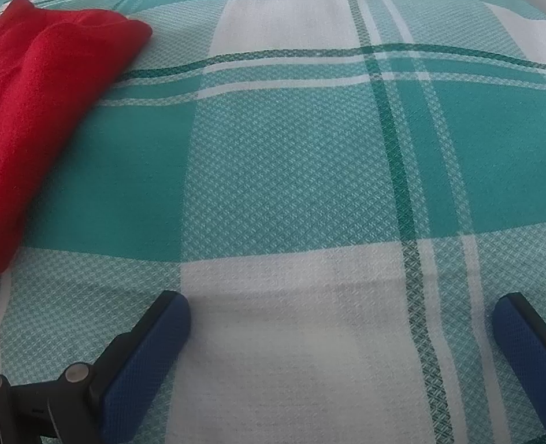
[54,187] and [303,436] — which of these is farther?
[54,187]

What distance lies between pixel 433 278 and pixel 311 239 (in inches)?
1.52

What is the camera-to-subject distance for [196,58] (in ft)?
0.536

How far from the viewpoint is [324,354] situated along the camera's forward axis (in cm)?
9.0

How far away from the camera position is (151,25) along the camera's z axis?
0.188m

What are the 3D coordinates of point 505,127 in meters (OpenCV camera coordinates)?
(0.093, -0.038, 0.118)

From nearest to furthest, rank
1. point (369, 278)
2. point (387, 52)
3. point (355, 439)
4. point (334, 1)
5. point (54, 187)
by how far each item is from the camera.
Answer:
point (355, 439), point (369, 278), point (54, 187), point (387, 52), point (334, 1)

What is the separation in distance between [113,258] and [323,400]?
0.078 m

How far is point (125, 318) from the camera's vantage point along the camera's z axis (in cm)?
9.9

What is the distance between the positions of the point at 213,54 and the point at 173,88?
0.029 m

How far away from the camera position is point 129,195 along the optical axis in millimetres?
124

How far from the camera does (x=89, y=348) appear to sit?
9.4cm

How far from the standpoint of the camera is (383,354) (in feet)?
0.288

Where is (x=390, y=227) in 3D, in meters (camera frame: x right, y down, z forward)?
(0.036, 0.002, 0.106)

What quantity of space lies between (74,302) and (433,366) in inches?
4.33

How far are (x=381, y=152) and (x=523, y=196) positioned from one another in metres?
0.055

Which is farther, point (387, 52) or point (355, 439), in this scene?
point (387, 52)

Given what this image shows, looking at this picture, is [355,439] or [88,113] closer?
[355,439]

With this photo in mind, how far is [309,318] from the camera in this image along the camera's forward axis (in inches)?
3.77

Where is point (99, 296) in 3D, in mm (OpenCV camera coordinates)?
(-57, 24, 103)

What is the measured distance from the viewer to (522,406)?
0.241 ft

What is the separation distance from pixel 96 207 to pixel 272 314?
0.252 feet

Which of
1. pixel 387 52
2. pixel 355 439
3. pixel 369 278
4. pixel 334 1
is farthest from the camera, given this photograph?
pixel 334 1
